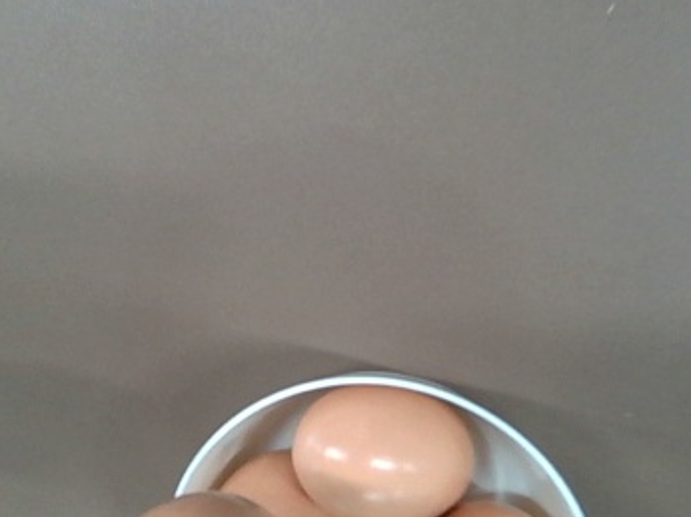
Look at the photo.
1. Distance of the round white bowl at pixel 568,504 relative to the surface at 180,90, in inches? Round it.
about 7 inches
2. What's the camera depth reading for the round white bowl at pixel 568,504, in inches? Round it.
about 9 inches
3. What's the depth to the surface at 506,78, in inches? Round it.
about 9 inches
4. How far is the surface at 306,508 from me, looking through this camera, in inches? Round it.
about 9 inches
